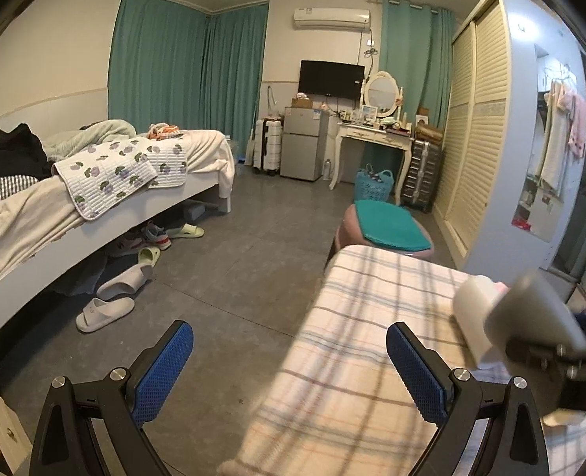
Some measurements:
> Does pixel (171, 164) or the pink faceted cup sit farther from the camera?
I don't see the pink faceted cup anywhere in the frame.
> Where in the image do you see the teal cushion, and how far from the camera (in meters)?
(388, 230), 0.582 meters
> Estimate the distance between the camera and pixel (287, 282). Report lengths in meters.
~1.104 meters.
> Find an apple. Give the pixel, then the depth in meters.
I don't see any apple in this image.
